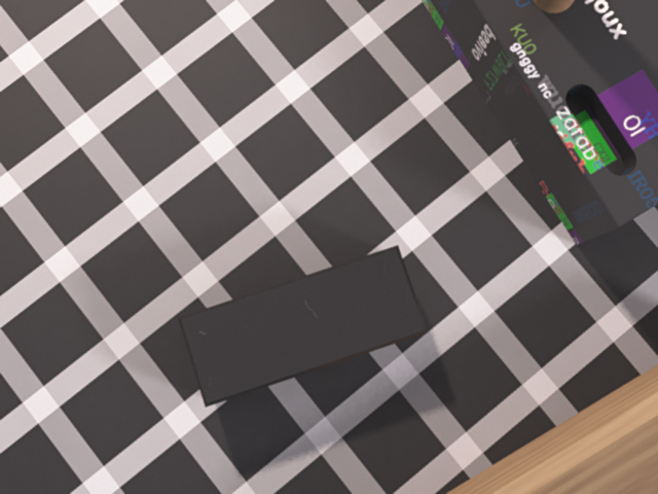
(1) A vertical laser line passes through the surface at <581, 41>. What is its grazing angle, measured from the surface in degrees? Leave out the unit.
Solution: 90
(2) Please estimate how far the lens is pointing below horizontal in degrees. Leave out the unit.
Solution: 83
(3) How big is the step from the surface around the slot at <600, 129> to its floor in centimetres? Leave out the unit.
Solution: 1.1
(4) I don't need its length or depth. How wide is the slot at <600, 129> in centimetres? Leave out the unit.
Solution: 1.1
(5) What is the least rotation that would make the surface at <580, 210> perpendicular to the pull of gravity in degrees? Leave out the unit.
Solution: 90
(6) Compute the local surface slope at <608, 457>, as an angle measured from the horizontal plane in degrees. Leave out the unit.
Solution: 0
